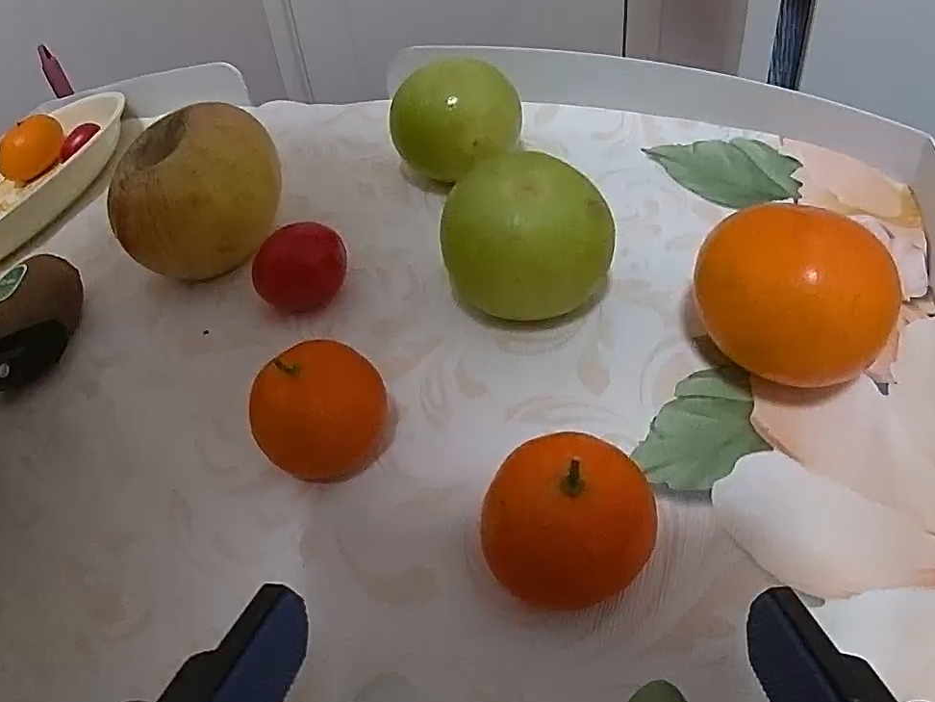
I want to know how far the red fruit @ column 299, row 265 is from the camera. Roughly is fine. 0.17 m
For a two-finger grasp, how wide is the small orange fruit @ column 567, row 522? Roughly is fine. 0.04 m
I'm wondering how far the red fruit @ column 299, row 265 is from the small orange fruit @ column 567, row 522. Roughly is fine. 0.12 m
